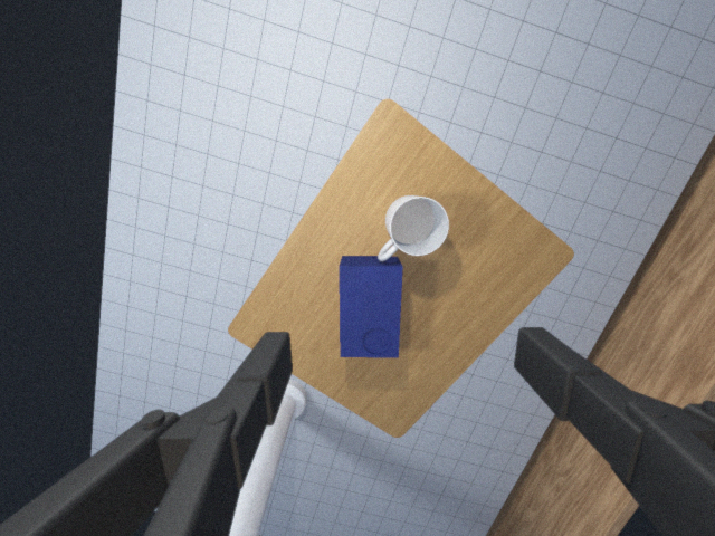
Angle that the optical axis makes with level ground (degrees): 75°
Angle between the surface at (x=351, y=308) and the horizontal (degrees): 0°
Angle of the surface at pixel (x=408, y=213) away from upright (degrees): 90°
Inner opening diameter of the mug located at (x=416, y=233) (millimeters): 84 millimeters
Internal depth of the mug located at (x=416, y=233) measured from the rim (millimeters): 84 millimeters
